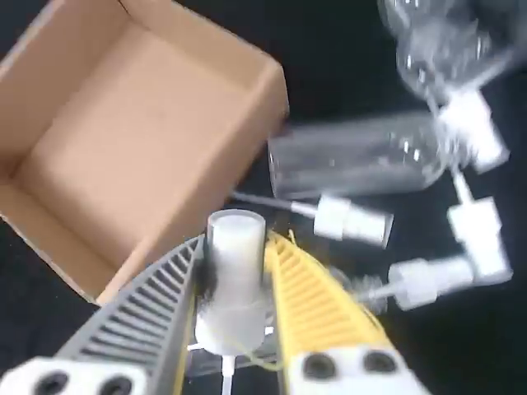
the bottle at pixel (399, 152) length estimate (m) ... 0.12
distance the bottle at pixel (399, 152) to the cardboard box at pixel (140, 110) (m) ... 0.20
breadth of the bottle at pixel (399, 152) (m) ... 0.05
